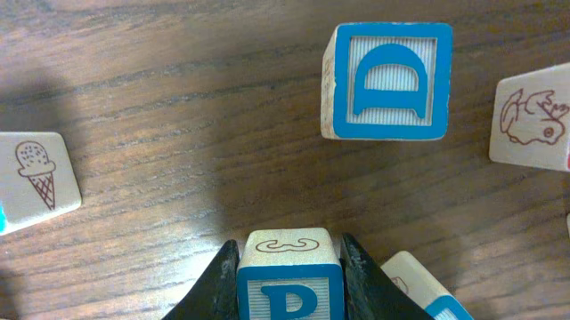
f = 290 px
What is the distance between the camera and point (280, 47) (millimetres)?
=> about 105 mm
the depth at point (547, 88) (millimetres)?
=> about 83 mm
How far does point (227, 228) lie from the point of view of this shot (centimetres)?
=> about 11.1 cm
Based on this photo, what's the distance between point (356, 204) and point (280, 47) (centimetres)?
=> about 6.5 cm
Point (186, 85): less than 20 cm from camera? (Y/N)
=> Y
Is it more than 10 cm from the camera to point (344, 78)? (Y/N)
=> N
